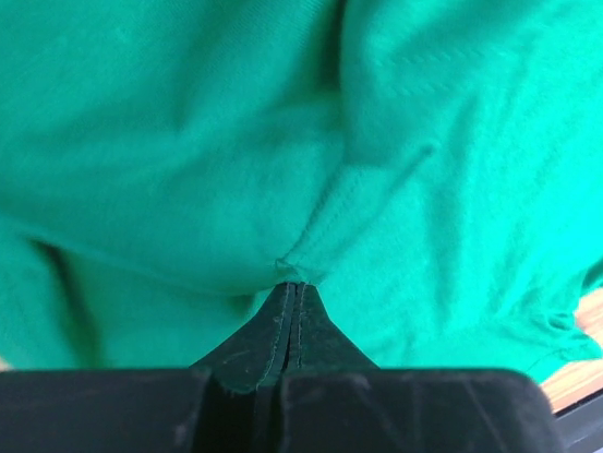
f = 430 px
Estimate, in the real 3D scene, the distance from the spot at pixel (176, 92) to the spot at pixel (194, 129).
=> 1.1 centimeters
what is distance between the spot at pixel (582, 389) and the spot at pixel (116, 90)
=> 39.5 centimeters
Is the spot at pixel (525, 223) more remote from the camera than the spot at pixel (503, 350)? Answer yes or no.
=> No
Hey, which is nearer the camera, the spot at pixel (582, 389) or the spot at pixel (176, 92)?
=> The spot at pixel (176, 92)
Of the spot at pixel (116, 90) and the spot at pixel (474, 78), which is a longer way from the camera?
=> The spot at pixel (474, 78)
